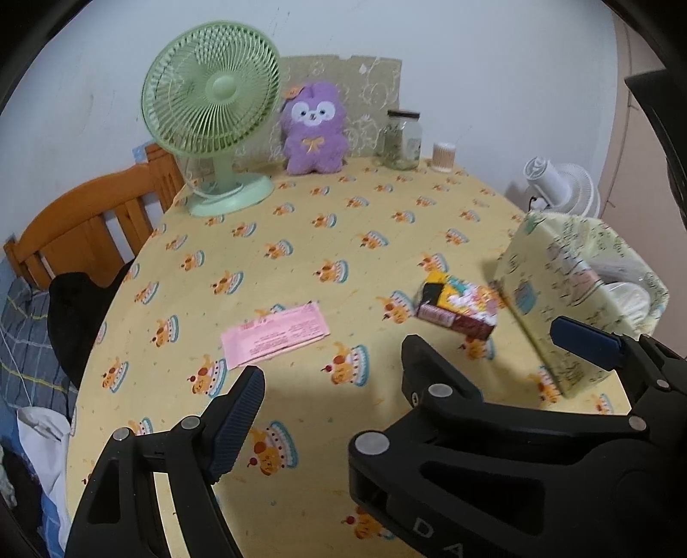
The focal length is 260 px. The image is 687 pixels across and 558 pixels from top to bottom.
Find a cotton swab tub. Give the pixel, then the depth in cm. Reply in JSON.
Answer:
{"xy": [445, 156], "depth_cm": 51.6}

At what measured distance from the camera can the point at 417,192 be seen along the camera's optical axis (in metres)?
0.44

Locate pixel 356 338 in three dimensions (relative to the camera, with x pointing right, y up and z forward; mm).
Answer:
(8, -32, 221)

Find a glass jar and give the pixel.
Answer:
[403,137]

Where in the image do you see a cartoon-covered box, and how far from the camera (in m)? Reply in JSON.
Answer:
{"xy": [459, 307], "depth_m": 0.213}

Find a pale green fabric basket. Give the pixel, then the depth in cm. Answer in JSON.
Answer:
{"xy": [553, 274], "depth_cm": 17.2}

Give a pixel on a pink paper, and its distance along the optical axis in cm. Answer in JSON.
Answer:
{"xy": [275, 334], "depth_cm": 21.3}

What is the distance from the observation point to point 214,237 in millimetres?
341

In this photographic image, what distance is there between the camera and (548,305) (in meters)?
0.18

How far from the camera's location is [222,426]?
71 millimetres

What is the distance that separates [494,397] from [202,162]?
0.71 meters

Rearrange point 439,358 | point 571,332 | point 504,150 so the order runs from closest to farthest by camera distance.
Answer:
1. point 439,358
2. point 571,332
3. point 504,150

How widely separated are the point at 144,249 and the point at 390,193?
43.0 cm

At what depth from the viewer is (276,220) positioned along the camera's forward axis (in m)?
0.37

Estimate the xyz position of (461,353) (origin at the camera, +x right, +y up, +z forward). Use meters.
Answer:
(0.098, -0.045, 0.208)

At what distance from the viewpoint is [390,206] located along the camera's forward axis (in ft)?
1.30

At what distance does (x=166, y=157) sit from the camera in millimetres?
446

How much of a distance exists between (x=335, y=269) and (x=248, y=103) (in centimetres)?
27.6

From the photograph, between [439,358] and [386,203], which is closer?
[439,358]

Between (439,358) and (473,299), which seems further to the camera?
(473,299)

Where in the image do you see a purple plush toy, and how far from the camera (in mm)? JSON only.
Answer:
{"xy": [314, 128], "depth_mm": 446}

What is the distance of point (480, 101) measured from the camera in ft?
1.68

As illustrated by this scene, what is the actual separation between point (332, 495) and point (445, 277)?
0.20 metres
